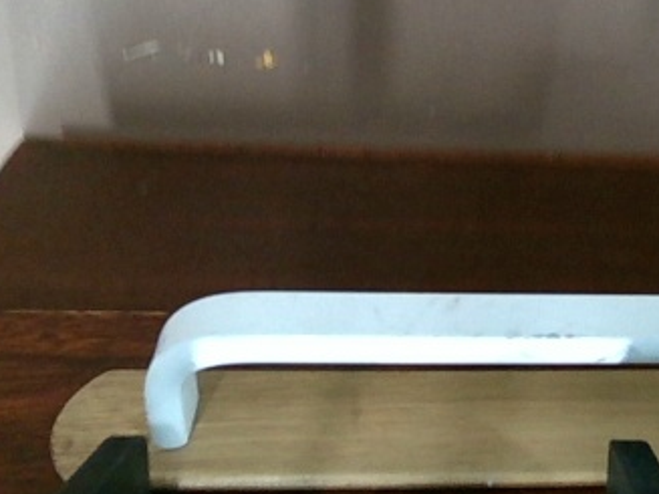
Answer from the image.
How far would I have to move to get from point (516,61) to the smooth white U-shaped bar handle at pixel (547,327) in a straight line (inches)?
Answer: approximately 6.2 inches
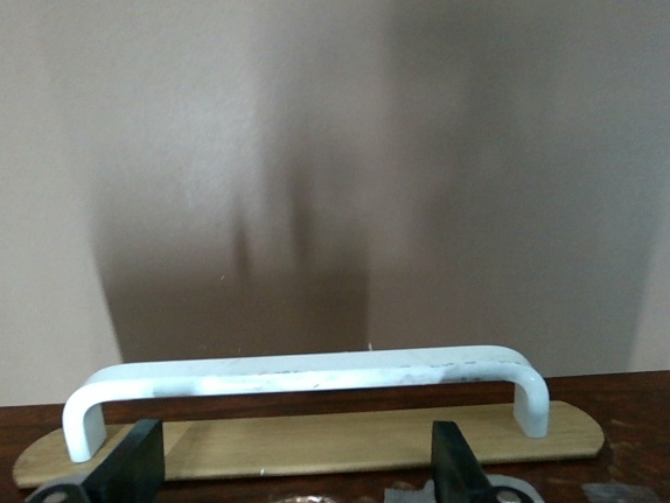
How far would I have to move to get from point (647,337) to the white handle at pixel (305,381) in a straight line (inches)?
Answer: approximately 11.1 inches
